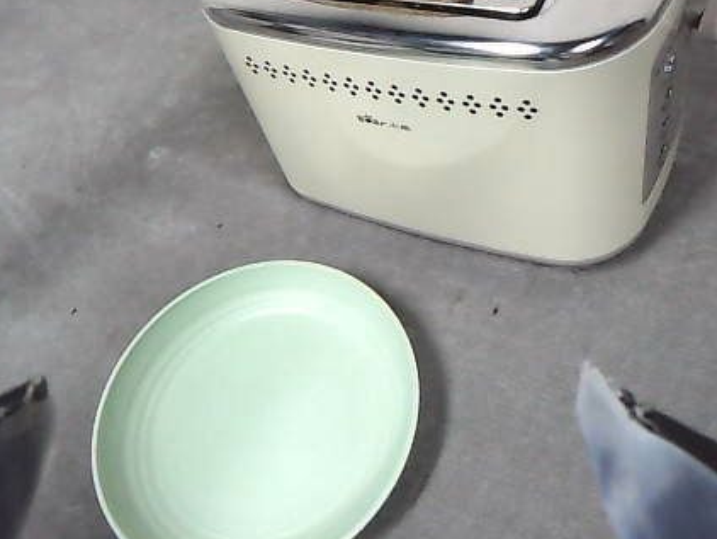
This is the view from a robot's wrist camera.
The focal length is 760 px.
As for the spot at (612, 107) and the plate @ (257, 425), the farther away is the plate @ (257, 425).
The distance separating the plate @ (257, 425) and the spot at (597, 278) is roughly 9 inches.
Looking through the camera, the spot at (56, 475) is about 19 inches away.
The spot at (597, 278) sits 18 inches from the camera.
The range from the camera to the spot at (46, 298) is 22 inches.
Measured from the camera, the spot at (709, 359) is 17 inches away.
Looking at the spot at (665, 448) and the spot at (401, 490), the camera sits closer to the spot at (665, 448).
The vector from the spot at (665, 448) to the spot at (612, 107) has a length of 11 inches.
